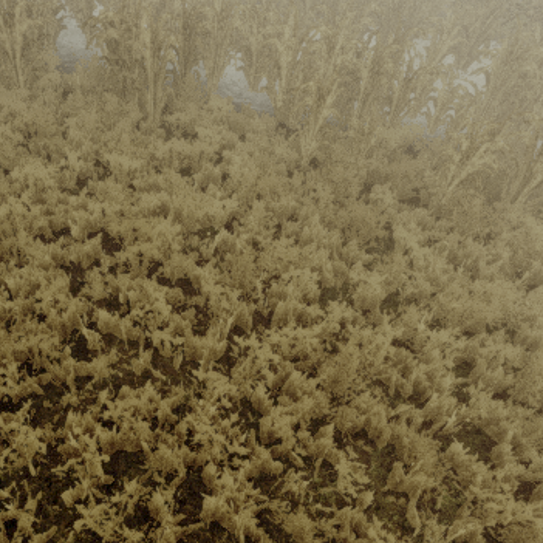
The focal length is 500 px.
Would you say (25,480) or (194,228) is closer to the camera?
(25,480)

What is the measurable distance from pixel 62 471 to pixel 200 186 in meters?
4.39

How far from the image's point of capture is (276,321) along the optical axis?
231 inches

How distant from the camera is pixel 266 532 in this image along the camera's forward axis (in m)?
4.50

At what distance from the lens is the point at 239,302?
5.66m

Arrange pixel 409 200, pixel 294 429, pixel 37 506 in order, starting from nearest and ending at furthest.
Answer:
pixel 37 506, pixel 294 429, pixel 409 200

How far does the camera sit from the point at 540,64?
364 inches

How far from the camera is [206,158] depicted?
26.2 feet

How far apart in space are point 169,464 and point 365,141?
212 inches

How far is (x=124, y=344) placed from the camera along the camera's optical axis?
5.37 meters

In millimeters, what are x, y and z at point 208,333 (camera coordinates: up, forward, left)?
(-664, 5529, 732)

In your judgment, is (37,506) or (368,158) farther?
(368,158)

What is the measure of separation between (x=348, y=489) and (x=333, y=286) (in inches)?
101

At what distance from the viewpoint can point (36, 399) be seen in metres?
4.74

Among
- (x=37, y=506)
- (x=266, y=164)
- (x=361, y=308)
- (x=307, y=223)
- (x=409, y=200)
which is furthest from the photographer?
(x=409, y=200)

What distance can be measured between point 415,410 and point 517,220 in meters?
3.44

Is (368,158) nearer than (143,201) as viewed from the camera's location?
No

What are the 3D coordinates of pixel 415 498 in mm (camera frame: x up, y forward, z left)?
(-1932, 4797, -1183)

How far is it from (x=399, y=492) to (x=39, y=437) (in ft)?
10.7

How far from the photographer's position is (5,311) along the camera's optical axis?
515 cm

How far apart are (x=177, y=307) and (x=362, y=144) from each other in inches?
154

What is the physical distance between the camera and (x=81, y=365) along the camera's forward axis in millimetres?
4848

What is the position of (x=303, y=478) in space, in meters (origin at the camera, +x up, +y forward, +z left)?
(-1.87, 4.88, -0.25)
